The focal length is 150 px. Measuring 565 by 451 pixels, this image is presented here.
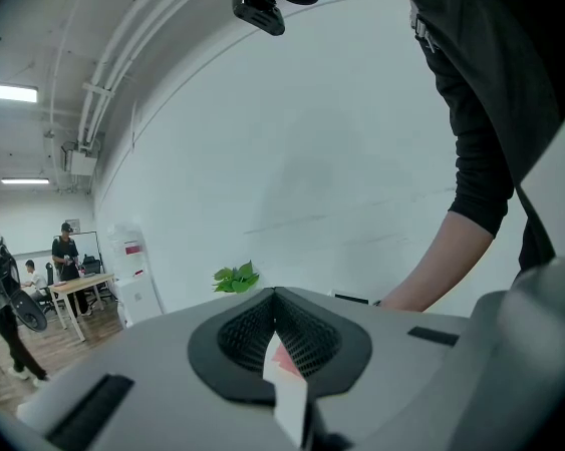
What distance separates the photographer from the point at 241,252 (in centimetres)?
62.9

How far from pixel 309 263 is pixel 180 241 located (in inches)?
29.19

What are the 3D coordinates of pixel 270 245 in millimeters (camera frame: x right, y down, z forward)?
(-46, 76, 578)

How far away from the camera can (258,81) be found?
52.7 centimetres

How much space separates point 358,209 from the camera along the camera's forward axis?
0.461 meters

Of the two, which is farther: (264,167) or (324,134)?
(264,167)

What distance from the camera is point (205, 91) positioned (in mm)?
638

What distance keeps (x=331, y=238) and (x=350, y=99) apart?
501 millimetres

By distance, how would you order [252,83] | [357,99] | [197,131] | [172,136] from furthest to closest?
[172,136]
[197,131]
[252,83]
[357,99]

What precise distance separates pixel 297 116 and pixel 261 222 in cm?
43.5

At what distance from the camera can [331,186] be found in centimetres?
48.4

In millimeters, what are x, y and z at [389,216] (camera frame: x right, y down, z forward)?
(338, -23, 429)

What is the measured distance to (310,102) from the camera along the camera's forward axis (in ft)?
1.543

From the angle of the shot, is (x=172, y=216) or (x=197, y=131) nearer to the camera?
(x=197, y=131)

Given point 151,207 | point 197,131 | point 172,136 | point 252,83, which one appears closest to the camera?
point 252,83

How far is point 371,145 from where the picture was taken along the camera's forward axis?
425 millimetres

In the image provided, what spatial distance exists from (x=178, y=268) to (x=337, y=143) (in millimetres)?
1068

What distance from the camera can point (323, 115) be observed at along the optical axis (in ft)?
1.518

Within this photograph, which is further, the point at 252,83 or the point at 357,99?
the point at 252,83

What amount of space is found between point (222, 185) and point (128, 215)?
53.29 inches

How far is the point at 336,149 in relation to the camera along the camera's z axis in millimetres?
464

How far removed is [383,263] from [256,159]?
1.945 feet

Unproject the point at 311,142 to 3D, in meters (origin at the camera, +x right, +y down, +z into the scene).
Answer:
(0.107, -0.291, 0.489)
